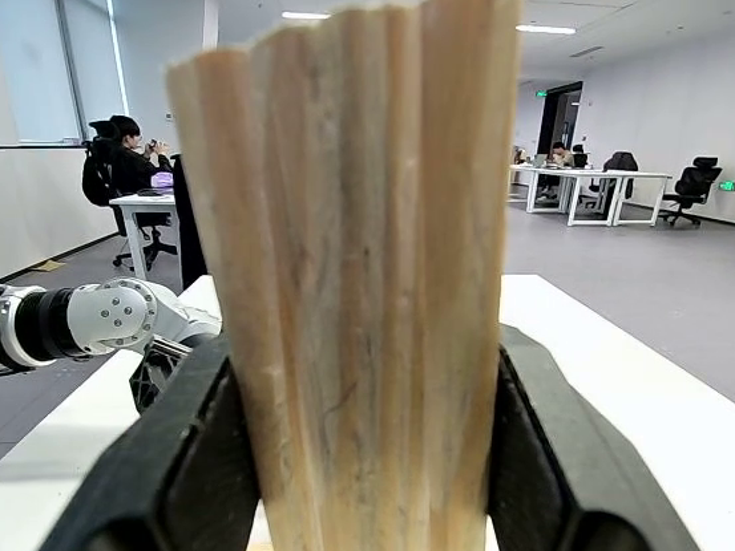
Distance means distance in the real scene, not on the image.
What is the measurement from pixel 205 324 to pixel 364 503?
0.829 ft

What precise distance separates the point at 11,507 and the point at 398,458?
1.240 feet

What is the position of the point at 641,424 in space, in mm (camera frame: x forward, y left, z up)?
(376, -258, -141)

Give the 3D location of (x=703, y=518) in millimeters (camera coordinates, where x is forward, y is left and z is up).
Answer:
(270, -236, -171)

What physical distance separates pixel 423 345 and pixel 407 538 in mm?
41

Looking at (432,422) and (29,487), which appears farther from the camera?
(29,487)

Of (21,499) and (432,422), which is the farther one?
(21,499)

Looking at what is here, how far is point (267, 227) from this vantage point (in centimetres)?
6.3

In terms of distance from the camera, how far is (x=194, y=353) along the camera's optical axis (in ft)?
0.234

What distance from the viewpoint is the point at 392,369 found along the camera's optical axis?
65mm

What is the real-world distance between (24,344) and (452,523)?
1.203 feet

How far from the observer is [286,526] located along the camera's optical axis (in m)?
0.076

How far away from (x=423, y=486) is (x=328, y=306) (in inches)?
1.46

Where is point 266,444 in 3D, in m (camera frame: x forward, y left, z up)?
(0.070, 0.018, -0.031)

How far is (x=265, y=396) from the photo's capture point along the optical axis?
0.068 meters

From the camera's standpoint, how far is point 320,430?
0.069m

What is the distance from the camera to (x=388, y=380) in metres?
0.065

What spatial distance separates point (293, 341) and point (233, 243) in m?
0.018

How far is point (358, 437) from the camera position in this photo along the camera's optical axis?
0.225 ft

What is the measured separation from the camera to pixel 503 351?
0.228 feet

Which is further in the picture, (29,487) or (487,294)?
(29,487)
